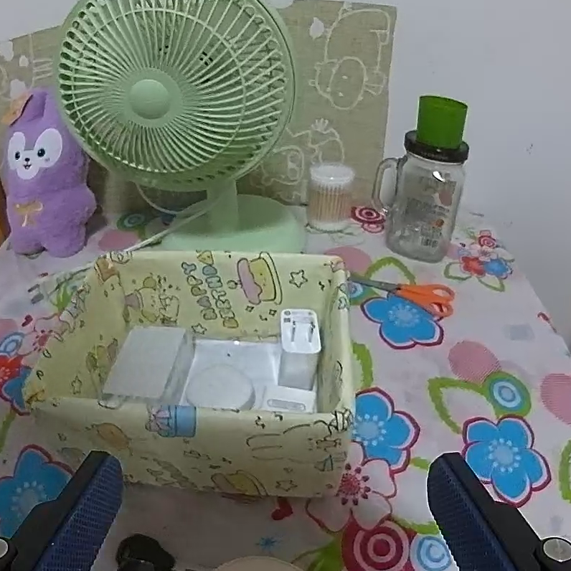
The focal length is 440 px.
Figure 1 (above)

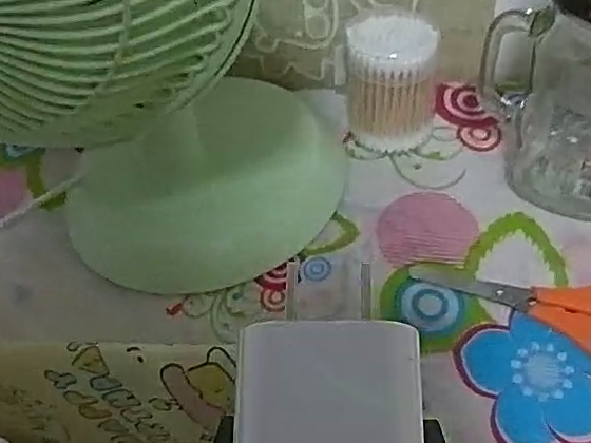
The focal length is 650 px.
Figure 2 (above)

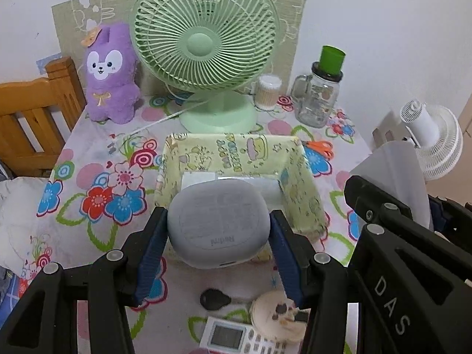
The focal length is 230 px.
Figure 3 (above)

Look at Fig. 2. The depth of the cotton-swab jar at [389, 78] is 36 centimetres.
